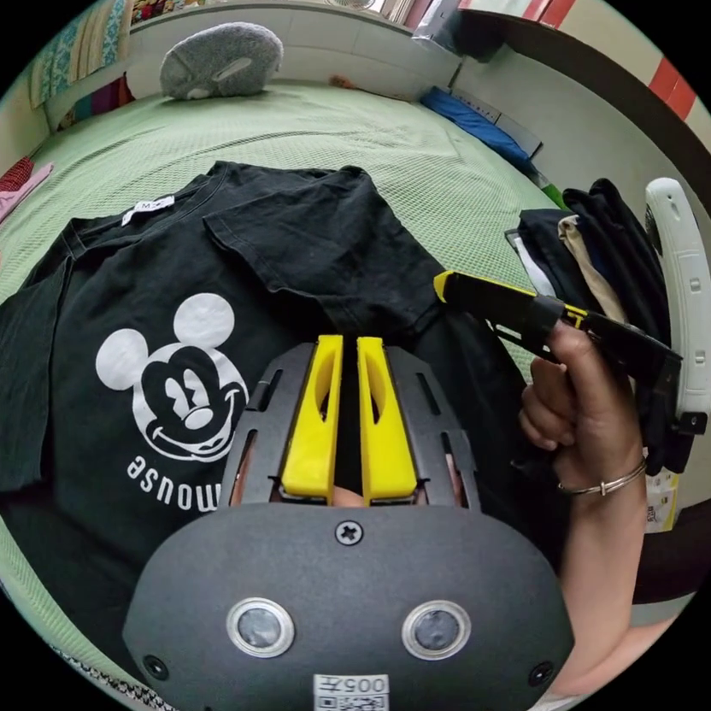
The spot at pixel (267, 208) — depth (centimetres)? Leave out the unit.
19.7
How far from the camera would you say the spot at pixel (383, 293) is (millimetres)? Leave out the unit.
204
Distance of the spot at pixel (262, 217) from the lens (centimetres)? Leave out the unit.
19.2
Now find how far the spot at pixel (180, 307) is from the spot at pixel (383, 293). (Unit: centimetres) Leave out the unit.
16.7
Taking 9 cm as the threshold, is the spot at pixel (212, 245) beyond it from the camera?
Yes
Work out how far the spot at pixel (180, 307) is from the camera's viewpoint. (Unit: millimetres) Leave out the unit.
153
